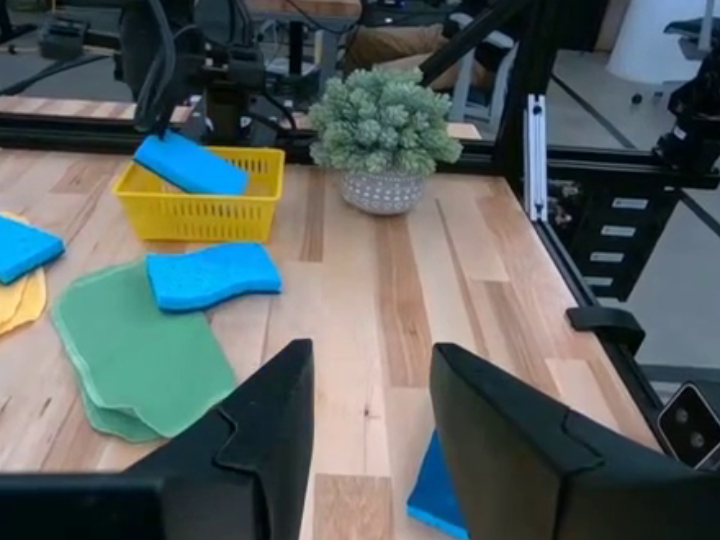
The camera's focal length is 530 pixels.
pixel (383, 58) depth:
228.0 centimeters.
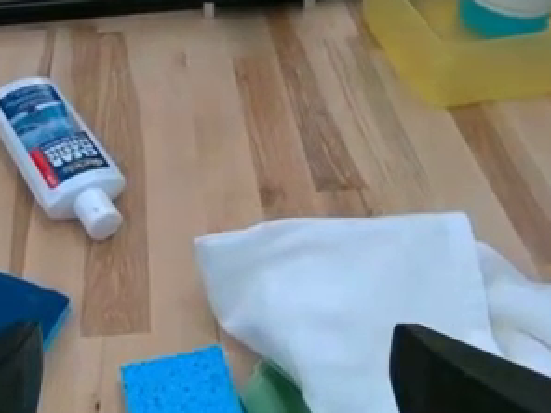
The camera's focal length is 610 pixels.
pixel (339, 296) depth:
36.3 centimeters.
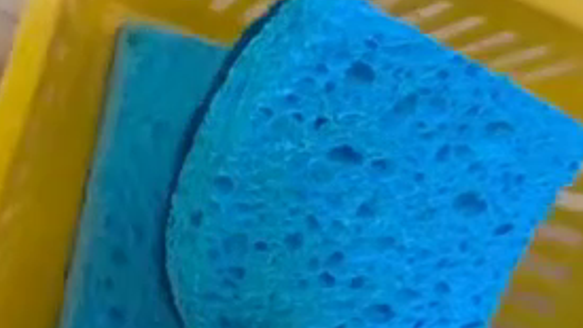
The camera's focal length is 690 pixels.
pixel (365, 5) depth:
10.2 centimeters.
